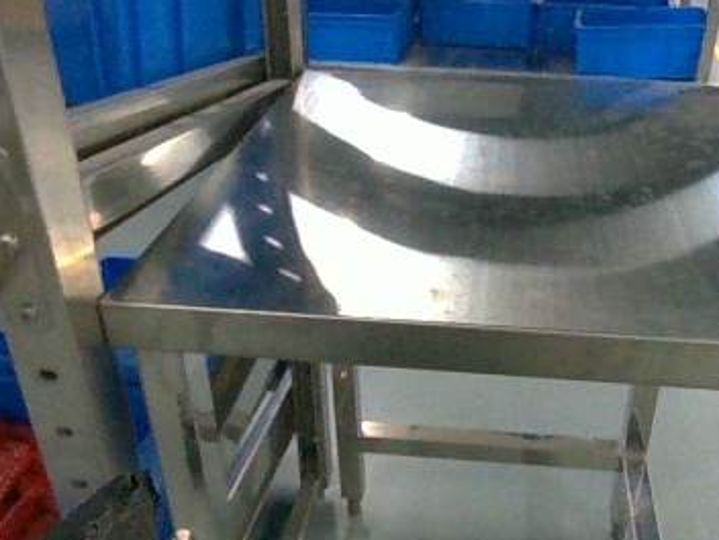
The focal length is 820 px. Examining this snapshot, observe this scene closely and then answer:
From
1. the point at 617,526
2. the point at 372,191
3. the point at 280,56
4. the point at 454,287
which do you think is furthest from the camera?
the point at 617,526

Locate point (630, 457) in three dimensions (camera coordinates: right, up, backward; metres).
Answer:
(0.426, -0.295, -1.254)

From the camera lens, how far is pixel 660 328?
0.517 metres

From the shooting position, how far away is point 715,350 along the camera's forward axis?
0.500m

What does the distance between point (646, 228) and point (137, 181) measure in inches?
16.10

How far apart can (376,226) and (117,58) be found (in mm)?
335

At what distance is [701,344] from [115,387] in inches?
15.76

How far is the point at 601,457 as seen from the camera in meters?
1.285

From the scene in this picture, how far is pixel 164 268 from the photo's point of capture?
1.983 feet

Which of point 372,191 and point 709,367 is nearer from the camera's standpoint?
point 709,367

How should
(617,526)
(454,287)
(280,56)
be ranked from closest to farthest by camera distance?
(454,287) → (280,56) → (617,526)

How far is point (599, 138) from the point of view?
855 millimetres

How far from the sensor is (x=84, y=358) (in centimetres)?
54.9

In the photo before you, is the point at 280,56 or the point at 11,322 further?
the point at 280,56

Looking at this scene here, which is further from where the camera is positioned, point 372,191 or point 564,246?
point 372,191

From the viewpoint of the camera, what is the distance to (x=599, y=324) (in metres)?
0.522

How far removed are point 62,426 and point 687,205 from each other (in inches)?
20.84

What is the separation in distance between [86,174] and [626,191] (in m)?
0.453

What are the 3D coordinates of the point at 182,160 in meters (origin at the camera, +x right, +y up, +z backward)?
(-0.158, 0.098, -0.753)

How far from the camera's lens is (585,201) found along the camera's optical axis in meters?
0.710

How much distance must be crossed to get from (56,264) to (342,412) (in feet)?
2.757

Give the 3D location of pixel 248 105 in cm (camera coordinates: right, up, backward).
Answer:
(-12.3, 18.2, -92.7)

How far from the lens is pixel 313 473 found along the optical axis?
1418 mm
